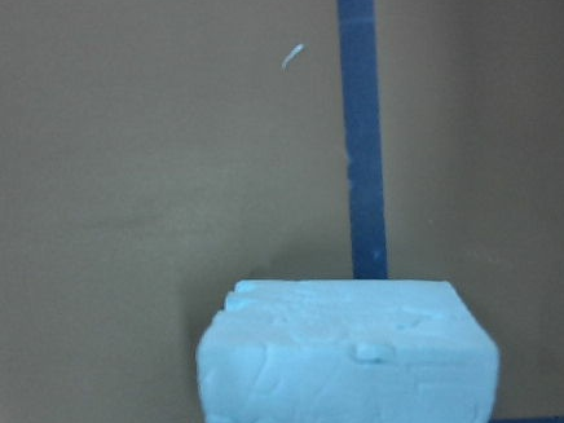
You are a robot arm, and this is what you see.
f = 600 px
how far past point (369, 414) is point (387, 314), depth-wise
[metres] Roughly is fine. 0.02m
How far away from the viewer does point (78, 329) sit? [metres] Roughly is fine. 0.18m
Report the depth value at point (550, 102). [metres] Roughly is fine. 0.16m
